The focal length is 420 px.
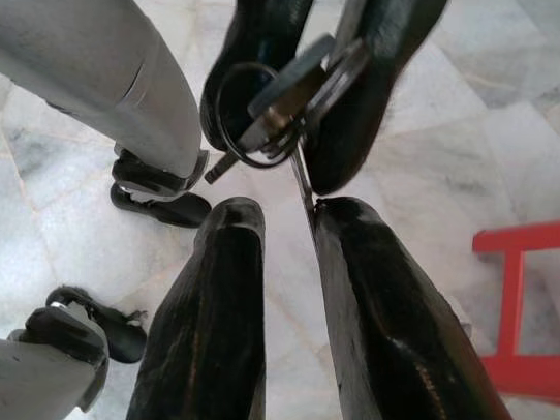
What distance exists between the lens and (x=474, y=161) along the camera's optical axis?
95.9 centimetres

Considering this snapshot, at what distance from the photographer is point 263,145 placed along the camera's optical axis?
8.4cm

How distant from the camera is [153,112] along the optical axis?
29.4cm

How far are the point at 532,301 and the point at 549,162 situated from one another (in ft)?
1.11

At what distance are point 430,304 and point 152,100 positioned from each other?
0.865 ft

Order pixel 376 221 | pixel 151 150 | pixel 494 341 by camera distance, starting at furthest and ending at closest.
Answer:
1. pixel 494 341
2. pixel 151 150
3. pixel 376 221

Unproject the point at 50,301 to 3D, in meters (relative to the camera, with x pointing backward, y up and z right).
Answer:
(-0.659, -0.144, -0.363)

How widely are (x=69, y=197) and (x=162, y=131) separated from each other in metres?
0.50

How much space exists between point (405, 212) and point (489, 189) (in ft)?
0.71

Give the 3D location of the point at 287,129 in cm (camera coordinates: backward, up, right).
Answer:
(-7.8, 1.5, 0.1)

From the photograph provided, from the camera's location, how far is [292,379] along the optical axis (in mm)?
760

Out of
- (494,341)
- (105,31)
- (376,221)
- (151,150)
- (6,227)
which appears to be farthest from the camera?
(494,341)

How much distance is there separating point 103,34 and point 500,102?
1.02 m

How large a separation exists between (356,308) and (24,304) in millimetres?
756

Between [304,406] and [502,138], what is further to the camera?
[502,138]

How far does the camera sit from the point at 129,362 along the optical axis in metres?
0.68

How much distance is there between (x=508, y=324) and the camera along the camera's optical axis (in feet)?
2.51

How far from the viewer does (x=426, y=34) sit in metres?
0.07

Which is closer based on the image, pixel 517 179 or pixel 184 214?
pixel 184 214

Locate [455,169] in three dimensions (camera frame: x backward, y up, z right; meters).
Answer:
(-0.945, 0.093, 0.397)

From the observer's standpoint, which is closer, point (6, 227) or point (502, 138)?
point (6, 227)

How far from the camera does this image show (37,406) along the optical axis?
0.975 ft

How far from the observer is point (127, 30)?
242mm
